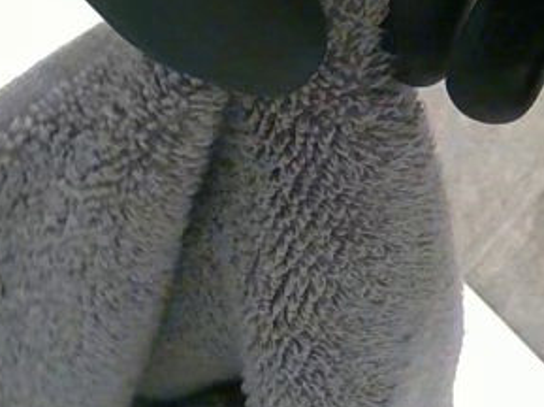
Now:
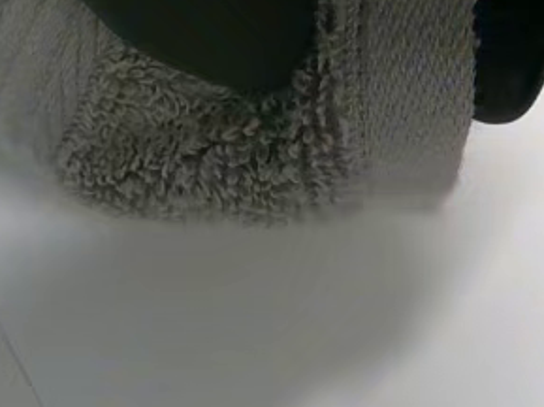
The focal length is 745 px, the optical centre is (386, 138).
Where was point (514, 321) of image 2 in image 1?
out of view
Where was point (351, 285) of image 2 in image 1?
out of view
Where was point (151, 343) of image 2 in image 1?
out of view
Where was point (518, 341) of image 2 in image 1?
out of view
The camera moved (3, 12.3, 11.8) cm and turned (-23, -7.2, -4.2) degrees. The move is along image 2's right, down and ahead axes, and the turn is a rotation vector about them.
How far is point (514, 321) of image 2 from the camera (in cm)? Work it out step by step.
Match in image 1: out of view, so can't triangulate
Depth by eye ≈ 30.8 cm
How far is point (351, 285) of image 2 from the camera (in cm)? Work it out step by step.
Match in image 1: out of view, so can't triangulate
Depth by eye ≈ 28.8 cm
